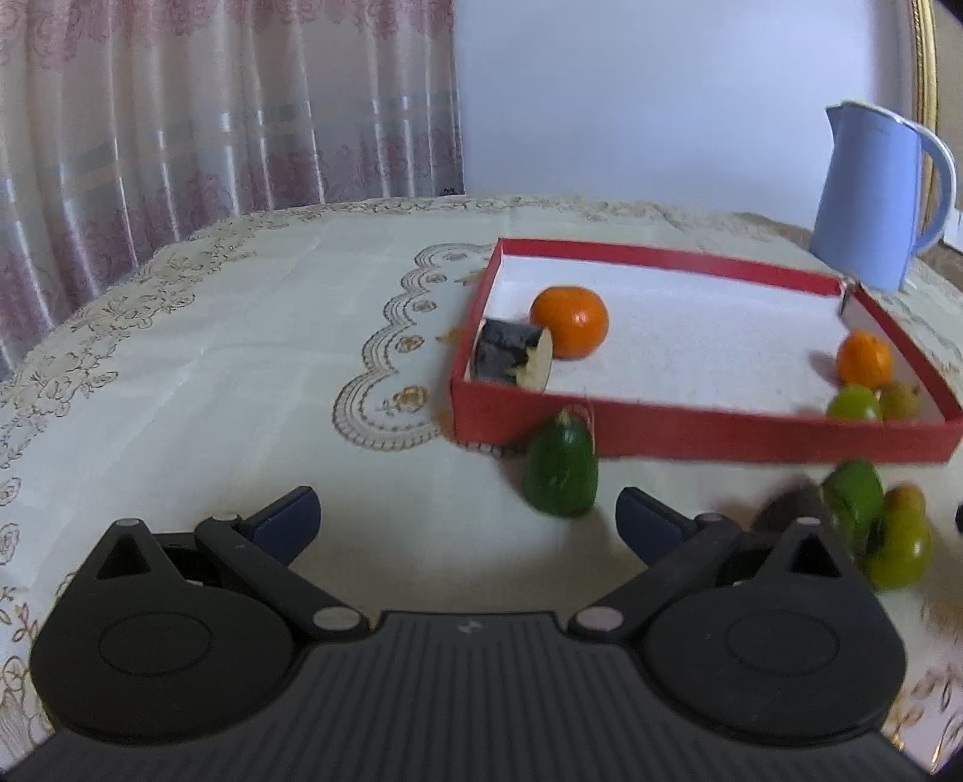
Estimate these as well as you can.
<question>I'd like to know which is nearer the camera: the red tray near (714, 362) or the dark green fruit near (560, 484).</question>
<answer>dark green fruit</answer>
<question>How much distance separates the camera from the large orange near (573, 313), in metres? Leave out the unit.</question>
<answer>0.231</answer>
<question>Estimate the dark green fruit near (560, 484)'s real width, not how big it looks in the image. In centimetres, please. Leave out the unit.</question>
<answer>2.6</answer>
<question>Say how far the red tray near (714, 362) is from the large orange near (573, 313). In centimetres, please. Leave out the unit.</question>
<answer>9.7</answer>
